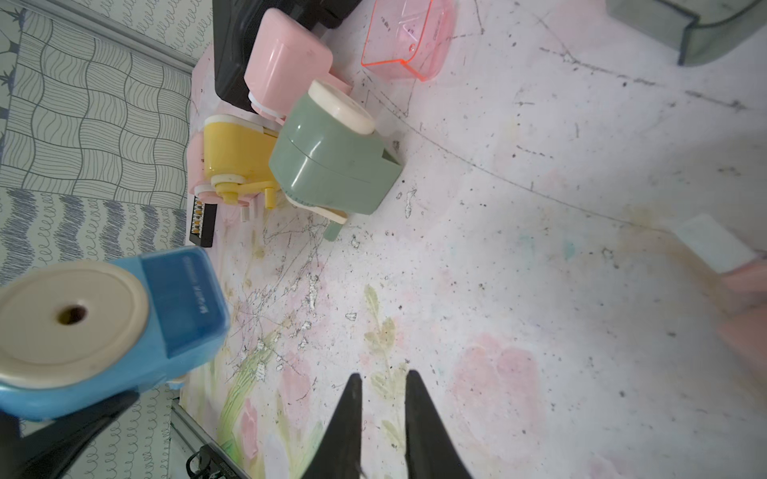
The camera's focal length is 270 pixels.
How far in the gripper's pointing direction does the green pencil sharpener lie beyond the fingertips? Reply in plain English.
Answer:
Still 11.4 centimetres.
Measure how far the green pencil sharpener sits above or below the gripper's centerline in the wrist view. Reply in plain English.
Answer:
Move 4.4 centimetres up.
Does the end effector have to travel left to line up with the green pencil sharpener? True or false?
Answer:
True.
